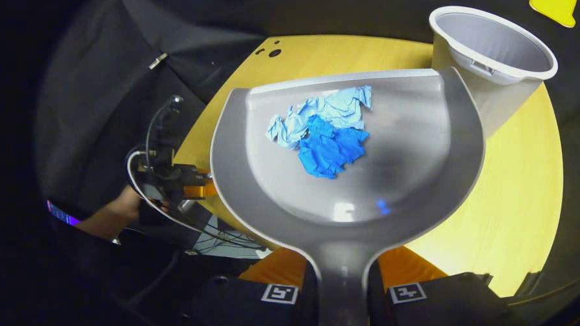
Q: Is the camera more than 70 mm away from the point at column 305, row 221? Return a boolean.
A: true
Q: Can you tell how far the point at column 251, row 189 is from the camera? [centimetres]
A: 16.7 cm
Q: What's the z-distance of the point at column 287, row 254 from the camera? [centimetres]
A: 11.7 cm
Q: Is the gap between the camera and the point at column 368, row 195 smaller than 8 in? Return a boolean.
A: true
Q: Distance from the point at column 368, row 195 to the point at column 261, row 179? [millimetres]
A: 90 mm
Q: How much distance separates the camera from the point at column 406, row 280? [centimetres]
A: 7.1 cm
